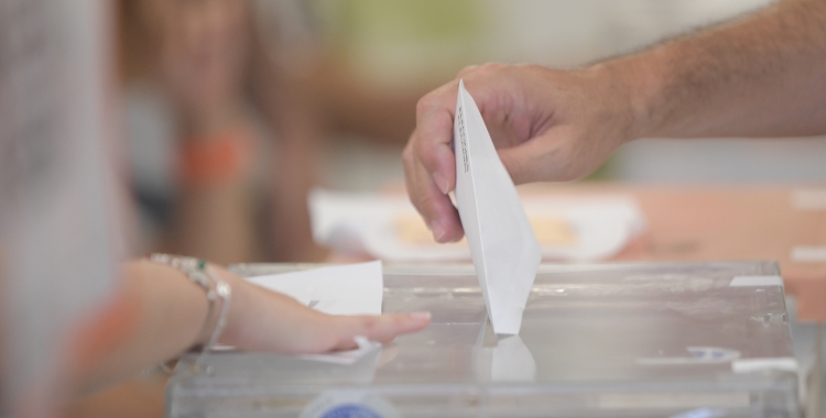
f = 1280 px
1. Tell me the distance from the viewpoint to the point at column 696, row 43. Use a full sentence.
The distance from the camera to the point at column 696, row 43 is 114.7 cm.
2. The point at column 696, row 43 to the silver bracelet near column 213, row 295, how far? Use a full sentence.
A straight line from the point at column 696, row 43 to the silver bracelet near column 213, row 295 would be 55.3 cm long.
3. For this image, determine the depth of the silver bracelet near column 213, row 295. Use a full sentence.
The camera is separated from the silver bracelet near column 213, row 295 by 80.1 cm.
